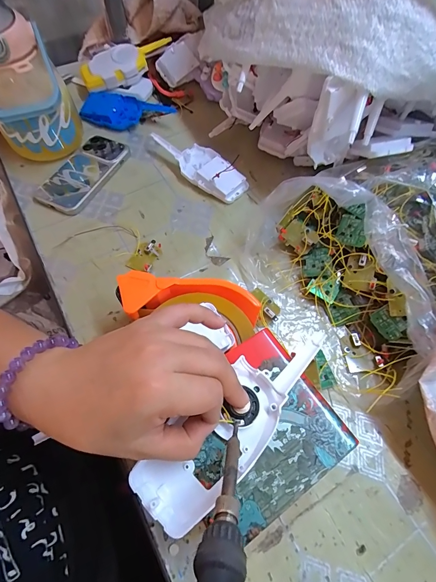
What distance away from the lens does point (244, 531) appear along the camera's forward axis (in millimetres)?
193

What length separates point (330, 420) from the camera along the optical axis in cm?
22.5

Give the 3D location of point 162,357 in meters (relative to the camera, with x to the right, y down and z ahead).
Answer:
(-0.031, 0.037, 0.172)

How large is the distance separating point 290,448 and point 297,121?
0.378 m

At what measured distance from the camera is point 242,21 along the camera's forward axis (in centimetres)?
36.1

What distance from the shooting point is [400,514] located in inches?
10.80

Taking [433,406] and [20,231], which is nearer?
[433,406]

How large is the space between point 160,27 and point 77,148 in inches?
10.33

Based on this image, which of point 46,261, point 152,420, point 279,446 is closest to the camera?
point 152,420

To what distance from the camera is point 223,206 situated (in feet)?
1.437

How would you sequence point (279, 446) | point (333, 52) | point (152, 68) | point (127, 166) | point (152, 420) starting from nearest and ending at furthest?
point (152, 420) < point (279, 446) < point (333, 52) < point (127, 166) < point (152, 68)

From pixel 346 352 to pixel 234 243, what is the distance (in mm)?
192

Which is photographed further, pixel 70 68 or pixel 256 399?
pixel 70 68

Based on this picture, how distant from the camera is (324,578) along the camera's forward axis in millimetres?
253

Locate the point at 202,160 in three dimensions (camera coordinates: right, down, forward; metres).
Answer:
(-0.023, -0.197, 0.460)

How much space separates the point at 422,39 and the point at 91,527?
58.9 cm

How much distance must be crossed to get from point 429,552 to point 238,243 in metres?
0.356

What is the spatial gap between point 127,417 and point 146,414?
0.034ft

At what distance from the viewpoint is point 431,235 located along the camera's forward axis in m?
0.319

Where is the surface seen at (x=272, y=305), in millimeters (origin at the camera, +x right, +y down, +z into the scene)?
(65, 17, 364)

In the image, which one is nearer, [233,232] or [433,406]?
[433,406]

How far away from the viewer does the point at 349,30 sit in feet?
0.959

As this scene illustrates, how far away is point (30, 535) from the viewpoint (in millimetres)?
226
